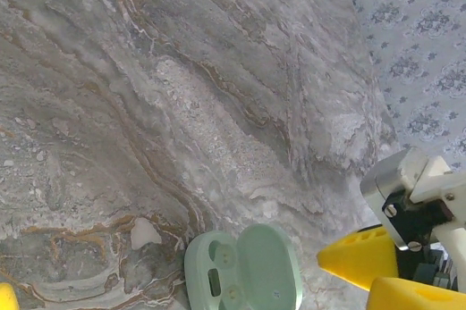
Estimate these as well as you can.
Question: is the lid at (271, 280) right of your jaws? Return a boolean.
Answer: true

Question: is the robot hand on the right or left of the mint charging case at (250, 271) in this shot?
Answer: left

